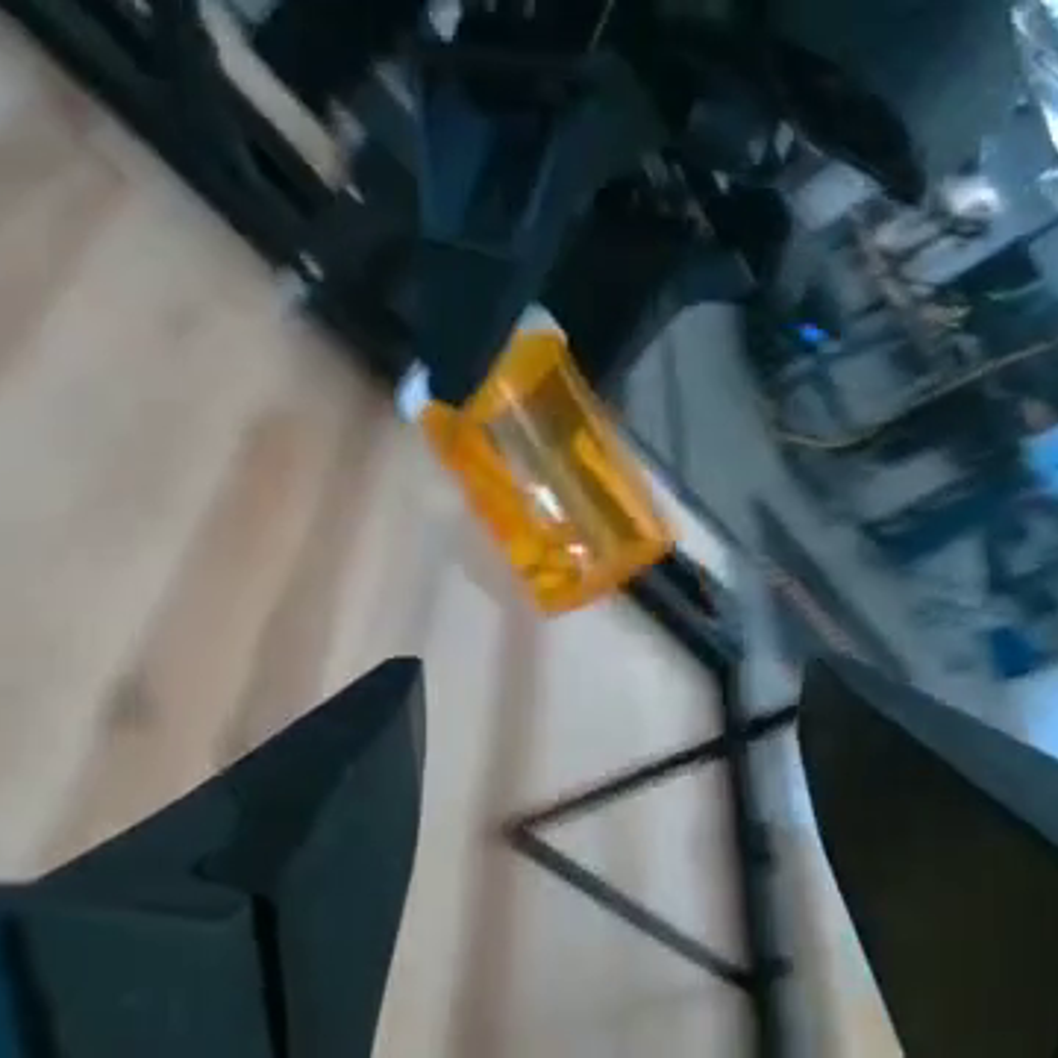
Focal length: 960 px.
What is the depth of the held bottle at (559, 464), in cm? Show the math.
Actual span: about 4.1 cm
Endpoints: (473, 515), (615, 432)
Span in pixels = sqrt((615 - 473)^2 + (515 - 432)^2) = 164 px
Depth = focal length * actual span / span in pixels = 960 * 4.1 / 164 = 24.0 cm
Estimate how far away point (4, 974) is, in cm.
3.6
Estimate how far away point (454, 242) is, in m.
0.217
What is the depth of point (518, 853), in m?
0.452
